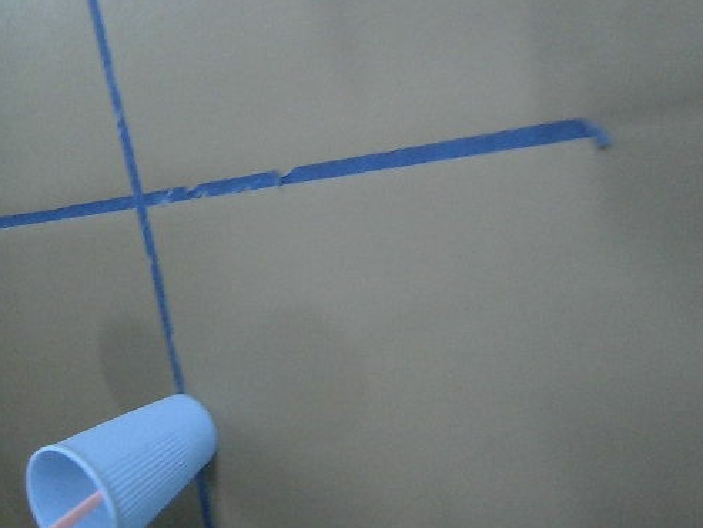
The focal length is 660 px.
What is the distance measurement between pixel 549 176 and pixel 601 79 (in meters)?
0.050

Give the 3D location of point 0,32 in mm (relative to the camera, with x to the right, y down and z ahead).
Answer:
(-271, -179, 494)

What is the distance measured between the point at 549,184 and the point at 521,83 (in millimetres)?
51

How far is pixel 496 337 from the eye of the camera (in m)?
0.359

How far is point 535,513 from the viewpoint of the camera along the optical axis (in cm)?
37.5

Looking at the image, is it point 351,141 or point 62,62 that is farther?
point 62,62

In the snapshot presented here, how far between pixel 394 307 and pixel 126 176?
0.221 m

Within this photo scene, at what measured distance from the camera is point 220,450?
1.613 feet

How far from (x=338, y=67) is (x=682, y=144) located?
17.8 centimetres

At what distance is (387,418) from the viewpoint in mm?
409

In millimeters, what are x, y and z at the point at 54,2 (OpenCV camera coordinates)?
(-212, -187, 458)

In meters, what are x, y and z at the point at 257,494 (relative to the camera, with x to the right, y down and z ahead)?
(-0.068, 0.166, 0.483)

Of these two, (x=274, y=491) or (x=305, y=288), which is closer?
(x=305, y=288)

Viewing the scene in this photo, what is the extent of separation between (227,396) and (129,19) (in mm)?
267

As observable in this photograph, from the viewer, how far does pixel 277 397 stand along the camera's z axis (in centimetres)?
44.9

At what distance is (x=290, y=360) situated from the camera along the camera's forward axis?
435 mm

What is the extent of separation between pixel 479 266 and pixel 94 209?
30.0 cm

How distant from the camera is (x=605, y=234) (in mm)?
317

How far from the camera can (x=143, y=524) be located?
428 mm

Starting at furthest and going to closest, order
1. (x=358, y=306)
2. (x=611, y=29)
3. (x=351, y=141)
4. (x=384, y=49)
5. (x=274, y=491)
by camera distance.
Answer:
(x=274, y=491) → (x=358, y=306) → (x=351, y=141) → (x=384, y=49) → (x=611, y=29)

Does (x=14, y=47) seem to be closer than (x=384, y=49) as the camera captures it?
No

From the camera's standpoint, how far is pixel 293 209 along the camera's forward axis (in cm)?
40.3

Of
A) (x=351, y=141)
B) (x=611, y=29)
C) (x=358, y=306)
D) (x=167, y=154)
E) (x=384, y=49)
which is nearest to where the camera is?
(x=611, y=29)
